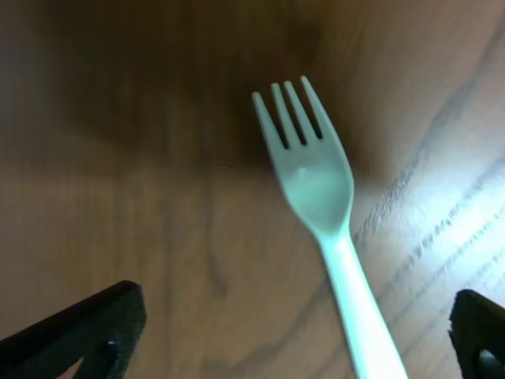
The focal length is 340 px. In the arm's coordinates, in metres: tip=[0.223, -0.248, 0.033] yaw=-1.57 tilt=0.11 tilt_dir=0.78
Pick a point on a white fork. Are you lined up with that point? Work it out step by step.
White fork: pixel (312, 170)
Where the gripper would land: (303, 235)
Gap right in the image ≈ 0.003 m
Gap up in the image ≈ 0.029 m
Image right, in the arm's axes = (cos(yaw), sin(yaw)) = (cos(-1.57), sin(-1.57)) = (0.001, -1.000)
Image up, in the arm's axes = (-sin(yaw), cos(yaw)) = (1.000, 0.001)
Move = gap right * image right + gap up * image up = 0.003 * (0.001, -1.000) + 0.029 * (1.000, 0.001) = (0.029, -0.003) m
Goal = tip + move = (0.223, -0.248) + (0.029, -0.003) = (0.252, -0.251) m
Length of the move = sqrt(0.029^2 + (-0.003)^2) = 0.029 m
Lined up (within 0.02 m)? 0.029 >= 0.02, so no
